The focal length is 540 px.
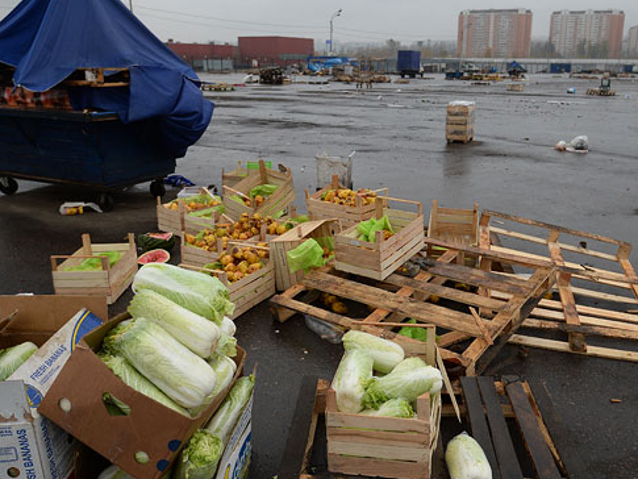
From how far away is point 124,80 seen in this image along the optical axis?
9.08 metres

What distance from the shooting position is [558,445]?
318 cm

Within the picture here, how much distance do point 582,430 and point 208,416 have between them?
2690 mm

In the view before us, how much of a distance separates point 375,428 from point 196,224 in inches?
191

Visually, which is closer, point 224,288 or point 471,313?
point 224,288

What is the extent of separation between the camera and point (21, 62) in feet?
27.2

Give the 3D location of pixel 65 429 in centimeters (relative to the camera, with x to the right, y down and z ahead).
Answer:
(-120, 90, 245)

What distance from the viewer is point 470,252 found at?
5.92 metres

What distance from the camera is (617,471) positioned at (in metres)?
3.44

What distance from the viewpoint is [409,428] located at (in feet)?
9.05

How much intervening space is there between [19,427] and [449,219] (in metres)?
5.23

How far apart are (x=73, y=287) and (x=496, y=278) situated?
14.3ft

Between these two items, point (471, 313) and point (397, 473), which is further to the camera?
point (471, 313)

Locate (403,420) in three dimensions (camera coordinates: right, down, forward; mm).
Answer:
(434, 937, 2778)

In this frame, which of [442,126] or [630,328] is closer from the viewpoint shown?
[630,328]

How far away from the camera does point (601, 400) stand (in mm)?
4192

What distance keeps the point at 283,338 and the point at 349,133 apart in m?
14.9

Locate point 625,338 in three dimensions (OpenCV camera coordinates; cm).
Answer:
(280, 91, 503)

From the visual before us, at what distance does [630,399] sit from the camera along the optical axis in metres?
4.21

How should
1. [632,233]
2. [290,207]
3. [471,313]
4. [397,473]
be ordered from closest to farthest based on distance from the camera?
[397,473] < [471,313] < [290,207] < [632,233]

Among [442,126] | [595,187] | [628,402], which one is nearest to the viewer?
[628,402]

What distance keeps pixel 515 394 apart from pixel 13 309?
129 inches

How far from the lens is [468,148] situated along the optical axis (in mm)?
16110
